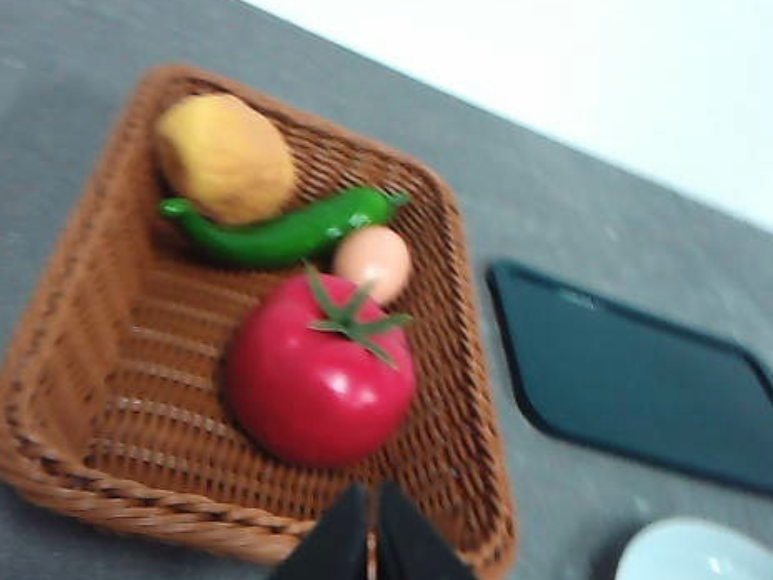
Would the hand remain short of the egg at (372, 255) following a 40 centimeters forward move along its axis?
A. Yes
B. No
B.

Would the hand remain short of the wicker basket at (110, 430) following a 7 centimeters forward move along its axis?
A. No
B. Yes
B.

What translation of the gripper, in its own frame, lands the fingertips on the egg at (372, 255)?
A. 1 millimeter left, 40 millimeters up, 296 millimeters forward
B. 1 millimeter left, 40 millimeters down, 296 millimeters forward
B.

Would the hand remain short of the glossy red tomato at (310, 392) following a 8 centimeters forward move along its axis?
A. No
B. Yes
B.

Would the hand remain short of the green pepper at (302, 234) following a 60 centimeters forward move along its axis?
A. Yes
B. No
B.

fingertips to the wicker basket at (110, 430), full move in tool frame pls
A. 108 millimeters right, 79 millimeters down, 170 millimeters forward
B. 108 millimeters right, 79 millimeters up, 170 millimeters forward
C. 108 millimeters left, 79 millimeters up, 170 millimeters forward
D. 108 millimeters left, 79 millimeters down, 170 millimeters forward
D.

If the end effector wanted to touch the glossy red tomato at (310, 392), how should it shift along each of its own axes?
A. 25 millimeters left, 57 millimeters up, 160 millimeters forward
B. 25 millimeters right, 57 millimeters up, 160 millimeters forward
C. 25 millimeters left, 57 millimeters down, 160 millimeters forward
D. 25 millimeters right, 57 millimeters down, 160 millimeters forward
C.

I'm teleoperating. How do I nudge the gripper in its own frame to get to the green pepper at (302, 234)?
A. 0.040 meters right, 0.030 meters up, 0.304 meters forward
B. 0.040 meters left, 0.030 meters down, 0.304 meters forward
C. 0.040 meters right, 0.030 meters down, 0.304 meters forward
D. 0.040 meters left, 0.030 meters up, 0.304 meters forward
B.

